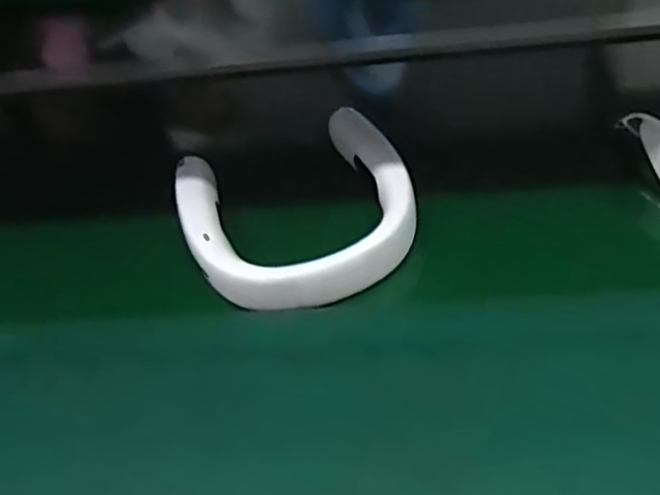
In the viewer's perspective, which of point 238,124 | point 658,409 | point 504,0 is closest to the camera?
point 658,409

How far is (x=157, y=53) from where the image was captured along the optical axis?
1.95 meters

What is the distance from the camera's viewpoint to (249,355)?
2.055 ft

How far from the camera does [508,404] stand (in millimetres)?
555

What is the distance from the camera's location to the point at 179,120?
6.172ft

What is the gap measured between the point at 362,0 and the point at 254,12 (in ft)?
1.75

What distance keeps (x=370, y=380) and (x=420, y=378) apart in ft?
0.17

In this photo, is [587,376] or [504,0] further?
[504,0]

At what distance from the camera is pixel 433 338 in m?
0.57

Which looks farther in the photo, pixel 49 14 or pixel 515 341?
pixel 49 14

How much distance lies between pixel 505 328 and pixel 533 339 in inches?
0.97

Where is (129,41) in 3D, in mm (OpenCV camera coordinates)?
(-530, -549, 1860)

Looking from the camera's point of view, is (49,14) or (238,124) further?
(238,124)

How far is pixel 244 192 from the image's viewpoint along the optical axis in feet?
6.89

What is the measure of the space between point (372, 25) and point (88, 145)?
2.592 feet

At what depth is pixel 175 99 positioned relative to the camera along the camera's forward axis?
5.994 ft

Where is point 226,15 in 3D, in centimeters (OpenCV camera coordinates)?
(-28.8, -65.6, 194.3)

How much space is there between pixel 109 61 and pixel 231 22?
1.179ft

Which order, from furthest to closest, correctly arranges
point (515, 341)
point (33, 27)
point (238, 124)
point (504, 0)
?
point (238, 124) → point (33, 27) → point (504, 0) → point (515, 341)

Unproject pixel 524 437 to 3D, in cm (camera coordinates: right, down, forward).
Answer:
(16.2, 15.9, 54.9)

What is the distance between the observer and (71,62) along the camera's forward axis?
1.76m

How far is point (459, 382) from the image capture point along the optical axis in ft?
1.85

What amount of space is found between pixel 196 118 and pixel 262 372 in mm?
1397
